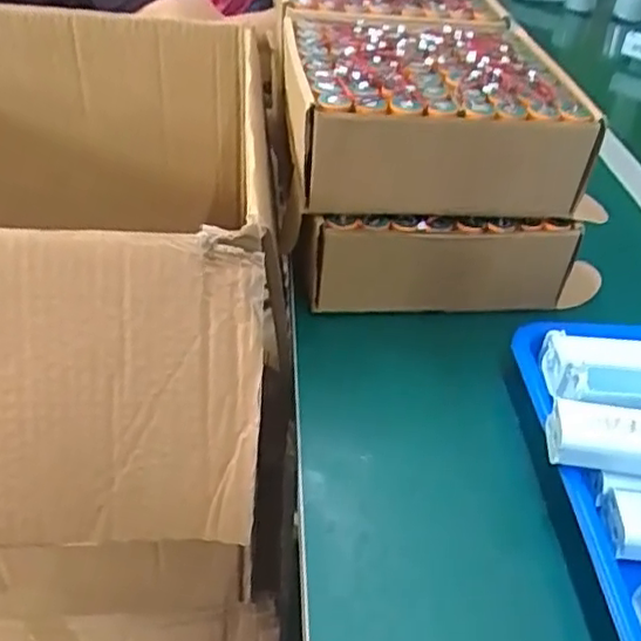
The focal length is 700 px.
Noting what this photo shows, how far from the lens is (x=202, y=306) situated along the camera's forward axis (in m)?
0.393

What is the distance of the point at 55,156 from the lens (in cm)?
71.8

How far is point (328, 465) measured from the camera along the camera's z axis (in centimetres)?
40.7

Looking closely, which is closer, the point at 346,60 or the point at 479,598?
the point at 479,598

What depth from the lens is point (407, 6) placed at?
1.918 feet

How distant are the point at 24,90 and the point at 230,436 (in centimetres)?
46.3

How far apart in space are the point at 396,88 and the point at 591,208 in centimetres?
17.8

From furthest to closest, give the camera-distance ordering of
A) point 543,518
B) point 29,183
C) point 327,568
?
point 29,183 → point 543,518 → point 327,568

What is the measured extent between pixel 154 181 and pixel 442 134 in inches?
16.70

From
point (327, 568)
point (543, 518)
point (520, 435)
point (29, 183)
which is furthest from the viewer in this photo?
point (29, 183)

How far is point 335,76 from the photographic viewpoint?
1.514ft

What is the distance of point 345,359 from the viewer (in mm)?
481

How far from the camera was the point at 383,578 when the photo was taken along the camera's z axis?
0.369 m

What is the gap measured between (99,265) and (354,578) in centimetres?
21.6

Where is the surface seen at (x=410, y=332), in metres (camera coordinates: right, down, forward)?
(0.067, 0.009, 0.516)

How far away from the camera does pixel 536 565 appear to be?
378 millimetres

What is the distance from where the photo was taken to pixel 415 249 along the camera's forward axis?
0.484 m

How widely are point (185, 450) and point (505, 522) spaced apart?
0.191 meters

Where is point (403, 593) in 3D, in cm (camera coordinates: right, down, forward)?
(4.4, 14.5, 36.5)

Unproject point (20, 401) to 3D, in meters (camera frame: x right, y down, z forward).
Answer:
(-0.162, 0.044, 0.385)

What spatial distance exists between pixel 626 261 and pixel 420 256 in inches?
11.81

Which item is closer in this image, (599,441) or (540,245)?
(599,441)

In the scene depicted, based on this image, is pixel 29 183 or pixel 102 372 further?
pixel 29 183
